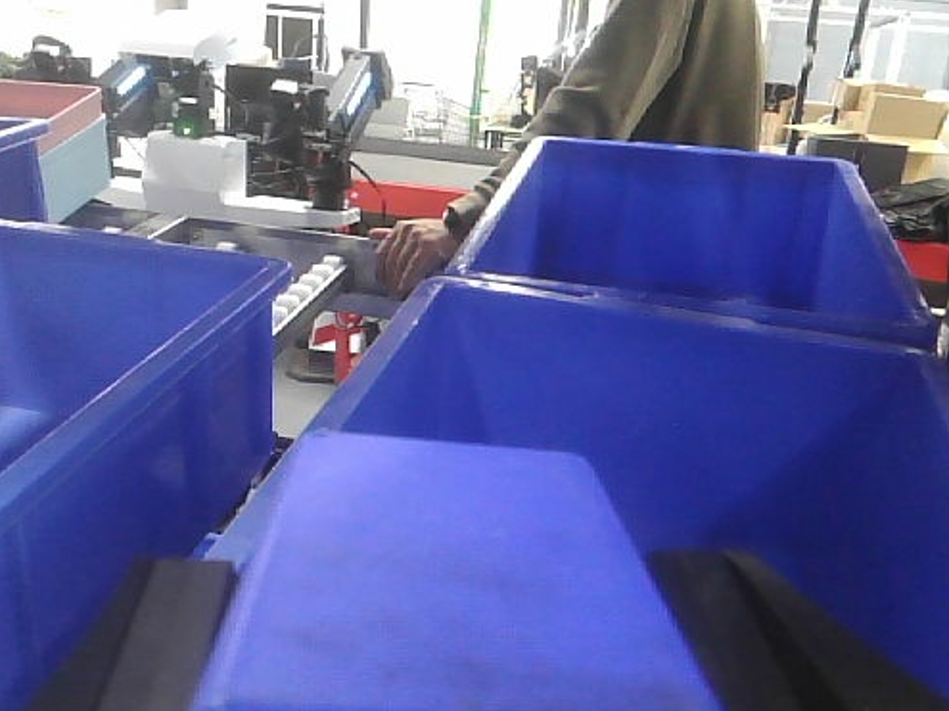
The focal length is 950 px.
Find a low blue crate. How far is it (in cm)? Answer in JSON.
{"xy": [777, 240], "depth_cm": 106.0}
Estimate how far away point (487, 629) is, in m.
0.082
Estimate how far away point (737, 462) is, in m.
0.685
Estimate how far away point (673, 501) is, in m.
0.706
